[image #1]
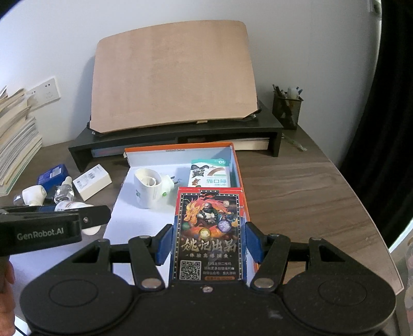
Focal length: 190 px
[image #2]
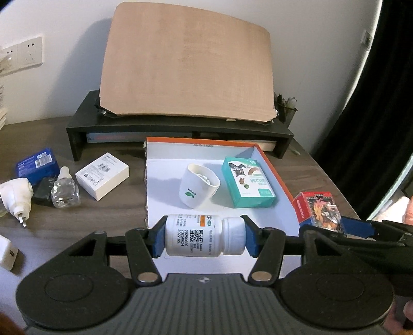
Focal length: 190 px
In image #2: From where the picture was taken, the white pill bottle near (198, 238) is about 12 centimetres away.
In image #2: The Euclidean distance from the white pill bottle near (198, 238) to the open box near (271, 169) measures 27 centimetres.
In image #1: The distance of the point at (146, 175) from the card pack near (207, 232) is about 21 centimetres.
